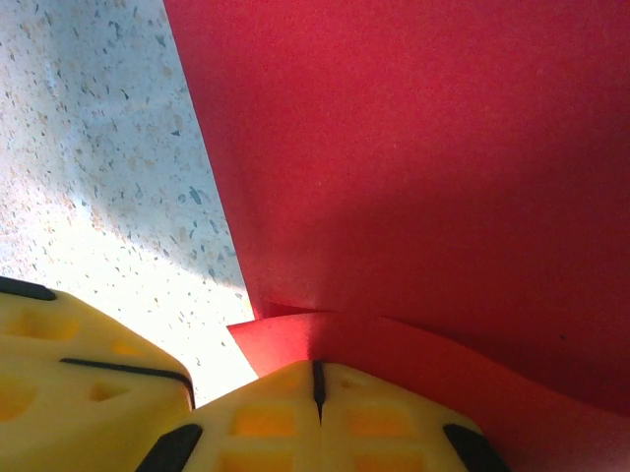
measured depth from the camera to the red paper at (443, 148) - 58 millimetres.
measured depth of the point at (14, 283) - 79 millimetres.
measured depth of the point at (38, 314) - 74 millimetres.
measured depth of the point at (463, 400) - 70 millimetres.
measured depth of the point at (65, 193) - 146 millimetres.
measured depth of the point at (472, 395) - 68 millimetres.
